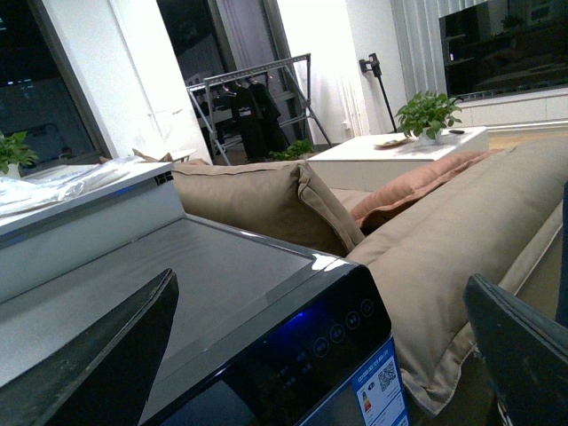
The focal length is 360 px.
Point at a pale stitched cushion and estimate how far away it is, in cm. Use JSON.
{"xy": [490, 222], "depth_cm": 68.4}
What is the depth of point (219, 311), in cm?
37.7
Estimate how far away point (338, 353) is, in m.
0.349
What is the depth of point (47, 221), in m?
0.634
